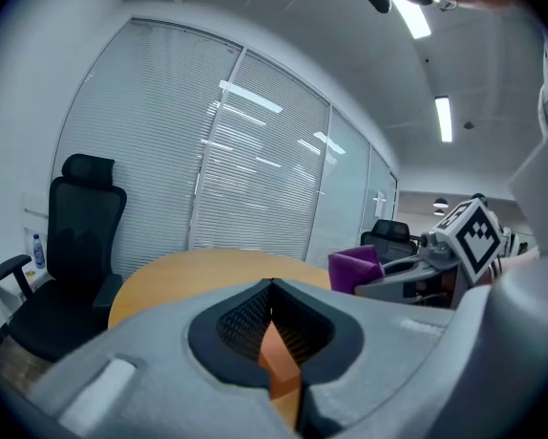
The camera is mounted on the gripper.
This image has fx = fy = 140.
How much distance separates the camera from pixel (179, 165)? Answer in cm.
81
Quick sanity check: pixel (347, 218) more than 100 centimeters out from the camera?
yes
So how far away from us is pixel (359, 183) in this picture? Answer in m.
1.89
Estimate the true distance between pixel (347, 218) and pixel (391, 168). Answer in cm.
223
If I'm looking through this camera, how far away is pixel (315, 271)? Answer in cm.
86
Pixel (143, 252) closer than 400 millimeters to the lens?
no
